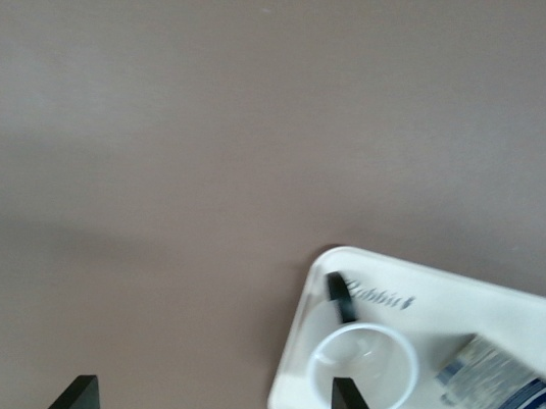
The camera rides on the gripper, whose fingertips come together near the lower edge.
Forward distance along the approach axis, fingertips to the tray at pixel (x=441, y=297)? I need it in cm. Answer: about 24.8 cm
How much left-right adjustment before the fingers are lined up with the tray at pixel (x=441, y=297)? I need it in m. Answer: right: 0.221 m
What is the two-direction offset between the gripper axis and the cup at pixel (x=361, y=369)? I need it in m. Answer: right: 0.141 m, down: 0.091 m
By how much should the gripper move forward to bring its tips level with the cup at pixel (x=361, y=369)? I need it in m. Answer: about 0.255 m
